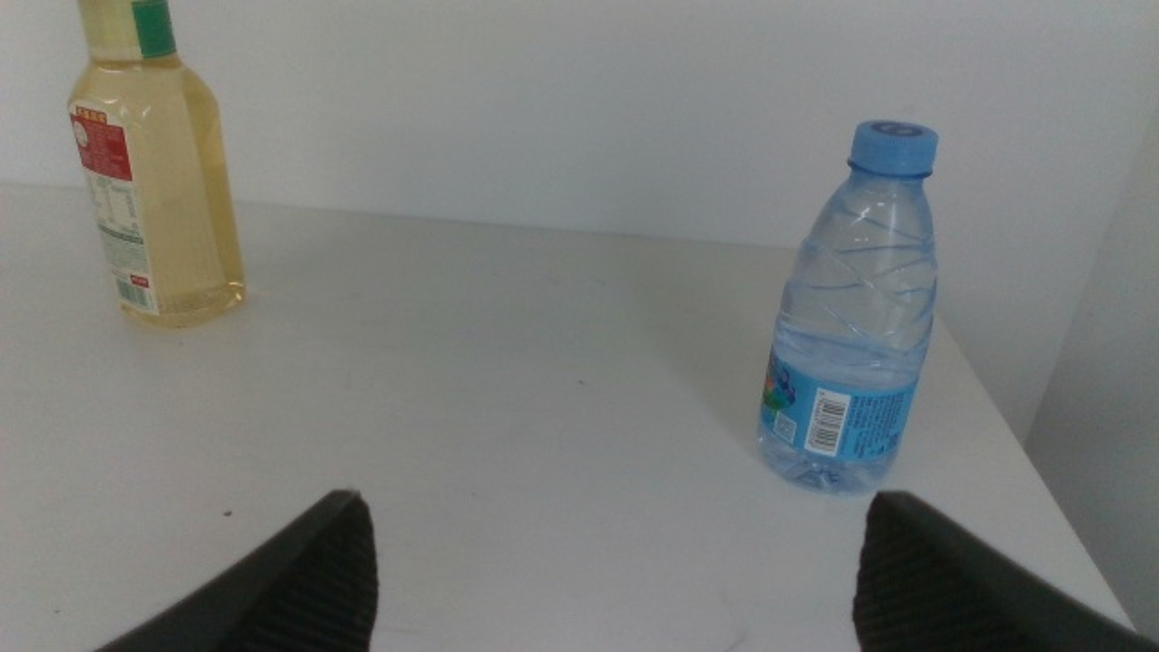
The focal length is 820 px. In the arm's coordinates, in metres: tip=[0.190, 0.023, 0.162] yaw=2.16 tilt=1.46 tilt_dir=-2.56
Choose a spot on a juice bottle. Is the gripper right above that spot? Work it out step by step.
Juice bottle: at (156, 172)
Where the gripper would land: below the picture
Error right in the picture ≈ -0.225 m
Error up in the picture ≈ 0.329 m
Picture right, in the arm's axes = (cos(yaw), sin(yaw)) = (cos(2.16), sin(2.16)) = (-0.556, 0.831)
Picture up, in the arm's axes = (-sin(yaw), cos(yaw)) = (-0.831, -0.556)
Move = error right · picture right + error up · picture up = -0.225 · (-0.556, 0.831) + 0.329 · (-0.831, -0.556) = (-0.148, -0.370) m
Target = tip + move = (0.190, 0.023) + (-0.148, -0.370) = (0.042, -0.347) m
Length of the move = √((-0.148)² + (-0.370)²) = 0.399 m
Lined up (within 0.02 m)? 0.399 ≥ 0.02, so no
